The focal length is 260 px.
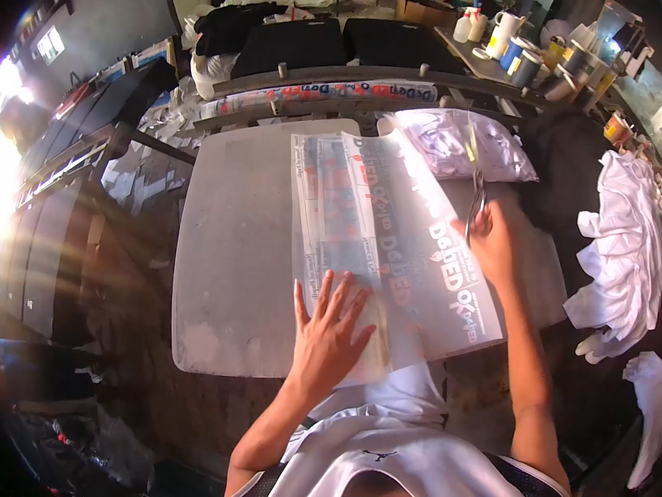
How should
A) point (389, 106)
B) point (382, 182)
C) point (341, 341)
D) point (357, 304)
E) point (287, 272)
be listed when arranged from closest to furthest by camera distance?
point (341, 341) < point (357, 304) < point (287, 272) < point (382, 182) < point (389, 106)

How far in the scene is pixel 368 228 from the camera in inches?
18.01

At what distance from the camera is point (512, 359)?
0.311m

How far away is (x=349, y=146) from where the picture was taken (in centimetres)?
51.3

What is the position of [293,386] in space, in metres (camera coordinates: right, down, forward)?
(-0.054, 0.188, 0.312)

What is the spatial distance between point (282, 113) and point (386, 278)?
477 millimetres

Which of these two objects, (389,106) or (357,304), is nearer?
(357,304)

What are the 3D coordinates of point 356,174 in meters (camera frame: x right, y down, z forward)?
(0.050, -0.148, 0.495)

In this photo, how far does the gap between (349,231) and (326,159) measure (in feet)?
0.563

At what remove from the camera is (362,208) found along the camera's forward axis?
471 mm

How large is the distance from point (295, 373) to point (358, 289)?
168mm

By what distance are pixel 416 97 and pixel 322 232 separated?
18.94 inches

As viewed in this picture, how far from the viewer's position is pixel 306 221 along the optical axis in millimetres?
470

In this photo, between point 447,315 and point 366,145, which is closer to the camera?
point 447,315

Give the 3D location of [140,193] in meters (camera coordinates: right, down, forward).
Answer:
(-1.368, -0.376, 1.416)

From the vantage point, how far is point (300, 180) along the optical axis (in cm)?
49.6

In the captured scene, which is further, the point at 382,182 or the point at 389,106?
the point at 389,106

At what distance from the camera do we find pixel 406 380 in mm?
497

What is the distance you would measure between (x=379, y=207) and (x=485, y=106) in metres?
1.472

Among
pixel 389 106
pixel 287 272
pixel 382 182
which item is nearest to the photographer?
pixel 287 272

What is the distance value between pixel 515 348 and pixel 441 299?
0.161 m

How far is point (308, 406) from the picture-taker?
1.013 ft

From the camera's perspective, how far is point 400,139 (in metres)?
0.527
